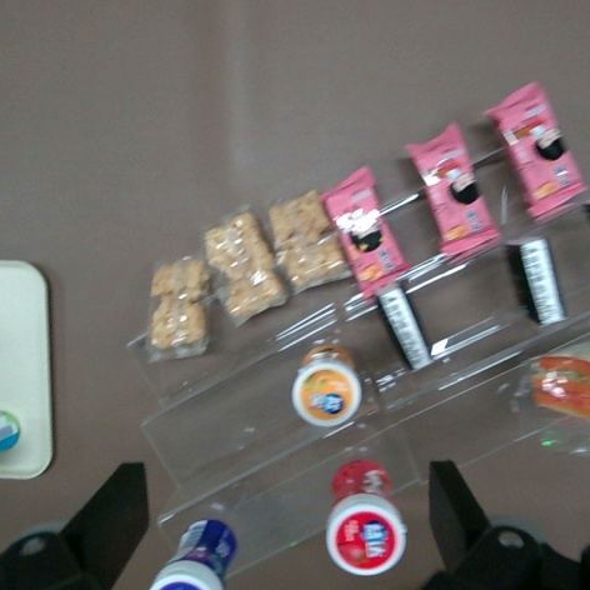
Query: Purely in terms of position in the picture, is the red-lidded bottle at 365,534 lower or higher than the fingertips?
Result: The red-lidded bottle at 365,534 is lower in the picture.
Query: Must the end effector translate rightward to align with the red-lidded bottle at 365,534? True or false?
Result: true
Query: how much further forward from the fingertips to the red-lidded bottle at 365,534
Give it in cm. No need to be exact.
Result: Around 17 cm to go.
